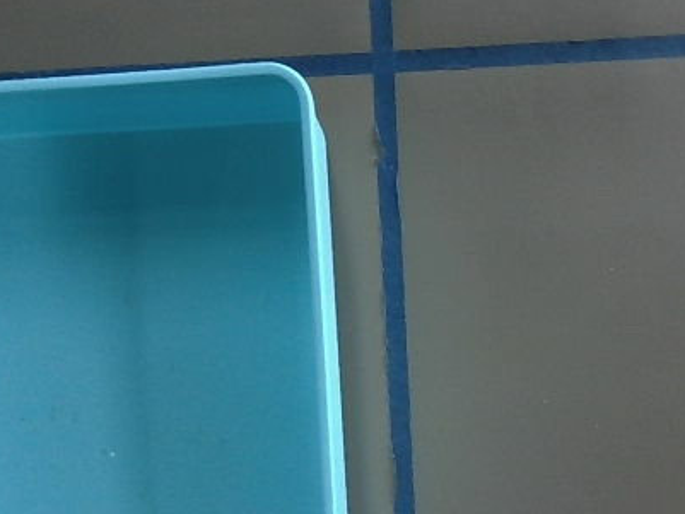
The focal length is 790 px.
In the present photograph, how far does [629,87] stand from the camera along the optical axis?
0.350 m

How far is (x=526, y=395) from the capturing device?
369 millimetres

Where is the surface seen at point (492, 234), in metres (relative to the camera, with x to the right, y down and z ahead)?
(0.070, -0.010, 0.363)

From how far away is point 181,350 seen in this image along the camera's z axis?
1.253ft

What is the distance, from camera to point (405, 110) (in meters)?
0.362

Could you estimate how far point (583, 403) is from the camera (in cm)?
36.6

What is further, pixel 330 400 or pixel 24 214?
pixel 24 214

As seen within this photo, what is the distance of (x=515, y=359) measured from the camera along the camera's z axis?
1.207 feet

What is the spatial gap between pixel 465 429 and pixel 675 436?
97mm

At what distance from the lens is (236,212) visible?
37.3 centimetres

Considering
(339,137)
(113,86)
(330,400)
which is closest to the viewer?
(113,86)

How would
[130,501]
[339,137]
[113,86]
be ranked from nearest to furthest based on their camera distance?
[113,86]
[339,137]
[130,501]

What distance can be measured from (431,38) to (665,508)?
0.244 meters

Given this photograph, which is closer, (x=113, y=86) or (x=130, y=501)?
(x=113, y=86)

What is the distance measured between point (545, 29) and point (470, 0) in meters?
0.037

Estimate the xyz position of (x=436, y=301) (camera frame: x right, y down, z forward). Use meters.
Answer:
(0.044, 0.021, 0.369)

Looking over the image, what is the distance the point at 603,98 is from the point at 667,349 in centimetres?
12.0

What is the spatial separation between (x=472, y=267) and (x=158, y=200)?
15.1 cm

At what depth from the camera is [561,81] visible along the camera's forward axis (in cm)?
35.3

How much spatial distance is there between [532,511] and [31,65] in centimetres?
31.6

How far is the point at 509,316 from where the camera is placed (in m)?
0.366

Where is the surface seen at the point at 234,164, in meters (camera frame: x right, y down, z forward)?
(-0.050, -0.043, 0.371)
